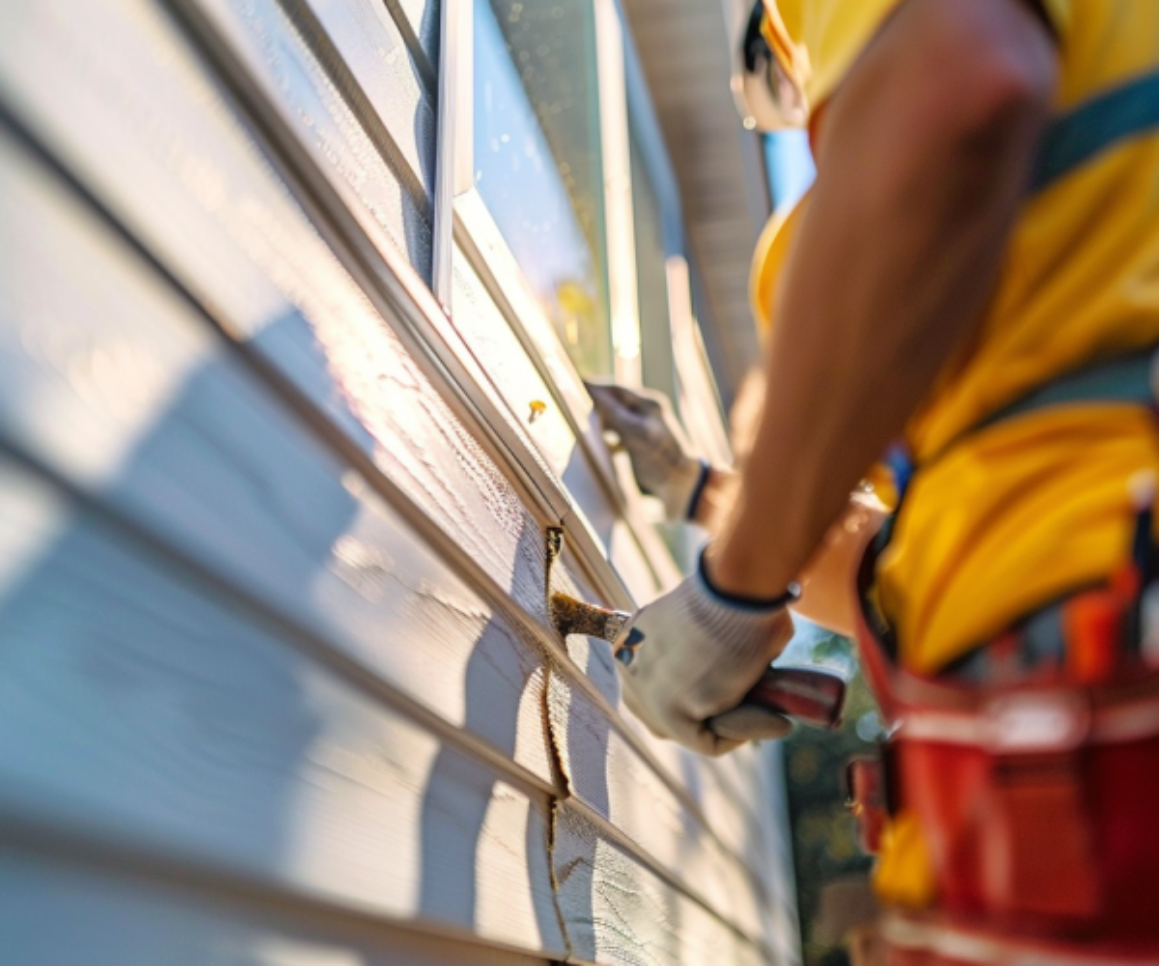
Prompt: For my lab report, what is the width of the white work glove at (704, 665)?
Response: 118 millimetres

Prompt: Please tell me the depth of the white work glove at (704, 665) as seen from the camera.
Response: 971 millimetres

